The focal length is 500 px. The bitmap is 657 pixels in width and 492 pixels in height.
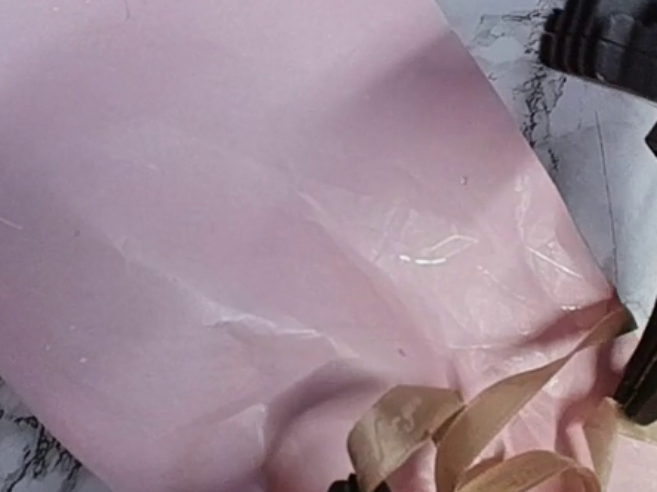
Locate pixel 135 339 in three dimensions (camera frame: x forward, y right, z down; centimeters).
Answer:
(10.9, -4.5, 2.2)

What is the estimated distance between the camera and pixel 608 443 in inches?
4.95

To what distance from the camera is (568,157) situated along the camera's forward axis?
0.22 meters

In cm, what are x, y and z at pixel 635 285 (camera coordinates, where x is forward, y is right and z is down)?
(19.2, 13.6, 1.8)

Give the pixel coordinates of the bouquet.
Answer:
[212, 214]

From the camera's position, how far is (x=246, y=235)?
0.12 meters

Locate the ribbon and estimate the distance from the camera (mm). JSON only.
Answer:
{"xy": [512, 479], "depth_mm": 113}

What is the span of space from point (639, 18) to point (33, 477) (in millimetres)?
212

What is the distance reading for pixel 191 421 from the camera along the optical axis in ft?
0.35

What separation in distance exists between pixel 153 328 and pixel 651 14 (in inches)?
4.76

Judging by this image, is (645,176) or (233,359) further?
(645,176)

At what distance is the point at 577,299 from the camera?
13.8 centimetres

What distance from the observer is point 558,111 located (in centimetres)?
23.3

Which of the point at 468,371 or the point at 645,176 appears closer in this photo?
the point at 468,371

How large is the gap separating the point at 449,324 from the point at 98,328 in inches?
3.48

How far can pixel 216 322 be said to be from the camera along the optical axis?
0.11 meters

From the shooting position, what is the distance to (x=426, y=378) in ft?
0.40

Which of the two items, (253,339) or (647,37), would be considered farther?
(253,339)

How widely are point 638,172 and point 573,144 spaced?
40mm
